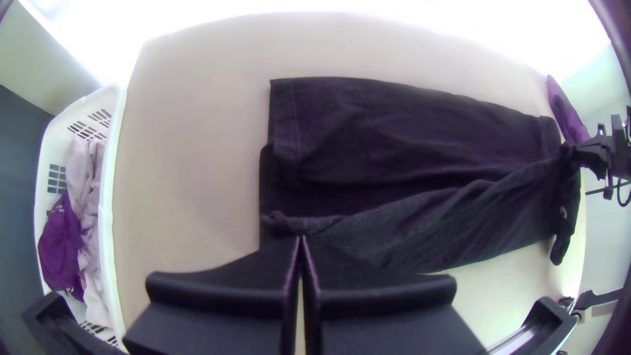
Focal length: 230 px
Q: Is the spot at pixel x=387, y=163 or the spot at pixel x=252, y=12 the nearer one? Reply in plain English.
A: The spot at pixel x=387, y=163 is the nearer one.
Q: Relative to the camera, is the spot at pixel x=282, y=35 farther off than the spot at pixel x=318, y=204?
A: yes
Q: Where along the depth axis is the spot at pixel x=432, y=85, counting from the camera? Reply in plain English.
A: That's 279mm.
